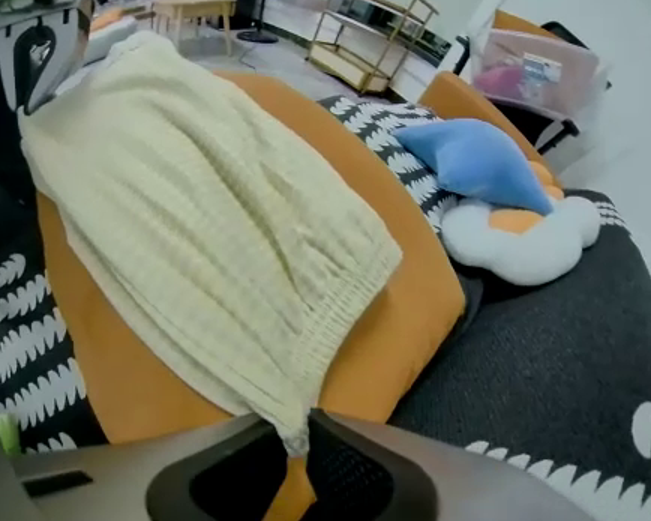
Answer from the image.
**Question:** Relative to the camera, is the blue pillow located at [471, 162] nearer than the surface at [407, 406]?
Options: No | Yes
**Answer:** No

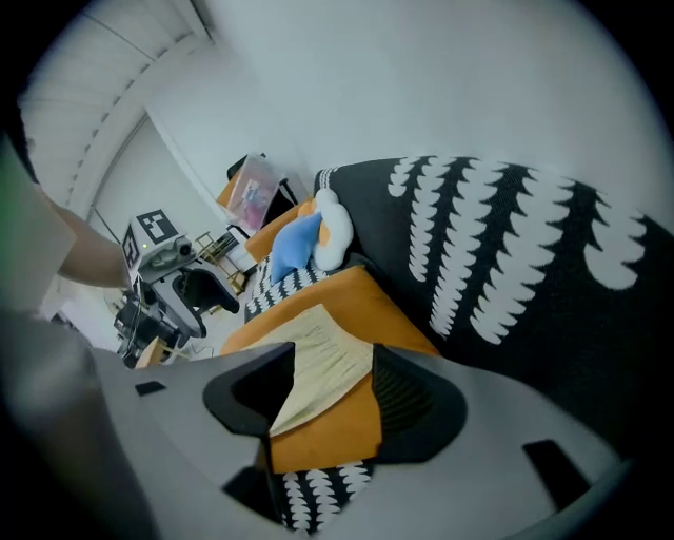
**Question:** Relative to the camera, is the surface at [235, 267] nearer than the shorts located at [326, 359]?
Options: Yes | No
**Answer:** No

